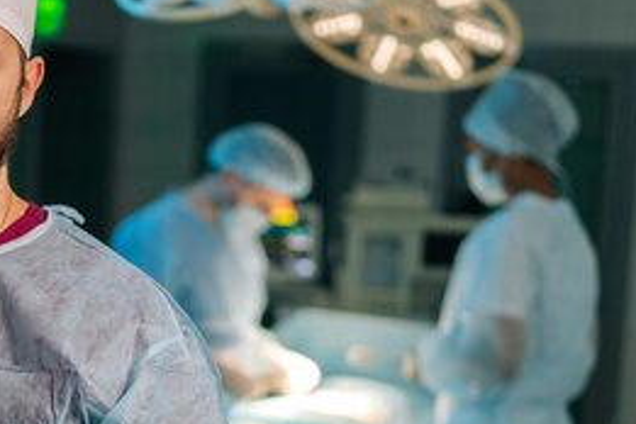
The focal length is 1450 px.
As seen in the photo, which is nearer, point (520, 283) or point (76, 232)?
point (76, 232)

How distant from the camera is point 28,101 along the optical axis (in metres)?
1.38

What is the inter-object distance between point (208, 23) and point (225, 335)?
2.15m

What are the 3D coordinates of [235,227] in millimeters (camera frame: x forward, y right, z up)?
(4309, -246, -47)

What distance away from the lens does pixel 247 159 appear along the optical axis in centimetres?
418

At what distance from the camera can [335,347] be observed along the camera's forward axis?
13.6 ft

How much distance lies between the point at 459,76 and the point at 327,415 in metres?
0.81

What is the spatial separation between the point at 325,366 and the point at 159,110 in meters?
2.22

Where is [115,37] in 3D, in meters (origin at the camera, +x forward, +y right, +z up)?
(5.87, -0.82, 0.71)

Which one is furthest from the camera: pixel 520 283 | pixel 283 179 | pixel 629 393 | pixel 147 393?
pixel 629 393

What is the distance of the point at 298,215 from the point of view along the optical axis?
18.0ft

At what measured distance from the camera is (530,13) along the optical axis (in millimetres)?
5530

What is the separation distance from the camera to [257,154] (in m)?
4.18

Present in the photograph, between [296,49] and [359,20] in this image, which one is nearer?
[359,20]

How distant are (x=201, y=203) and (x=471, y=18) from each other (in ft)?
4.50

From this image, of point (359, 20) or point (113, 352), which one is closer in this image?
point (113, 352)

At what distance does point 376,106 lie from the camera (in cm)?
572

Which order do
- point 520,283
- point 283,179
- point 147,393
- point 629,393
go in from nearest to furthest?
point 147,393, point 520,283, point 283,179, point 629,393

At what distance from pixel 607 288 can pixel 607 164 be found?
450 millimetres

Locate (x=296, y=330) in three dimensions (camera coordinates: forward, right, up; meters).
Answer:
(4.22, -0.06, -0.34)

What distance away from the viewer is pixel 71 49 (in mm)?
5653

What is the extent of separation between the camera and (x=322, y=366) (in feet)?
13.3

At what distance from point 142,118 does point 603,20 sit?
6.10 feet
